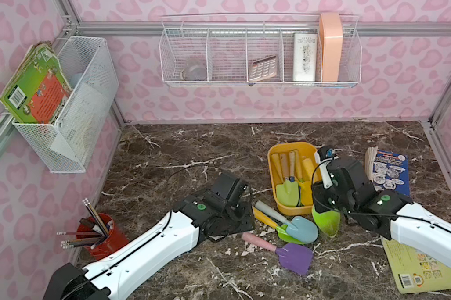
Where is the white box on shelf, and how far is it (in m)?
(305, 44), 0.937 m
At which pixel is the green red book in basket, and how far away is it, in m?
(38, 90), 0.735 m
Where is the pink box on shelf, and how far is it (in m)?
(331, 33), 0.828 m
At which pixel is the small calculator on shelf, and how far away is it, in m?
(266, 67), 0.955 m
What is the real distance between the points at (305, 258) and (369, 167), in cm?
37.5
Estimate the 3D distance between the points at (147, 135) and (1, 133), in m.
0.54
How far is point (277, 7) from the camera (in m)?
0.95
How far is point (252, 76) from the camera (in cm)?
93.4
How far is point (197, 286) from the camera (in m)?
0.85
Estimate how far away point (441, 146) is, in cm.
121.2
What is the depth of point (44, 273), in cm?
85.2
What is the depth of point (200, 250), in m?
0.92
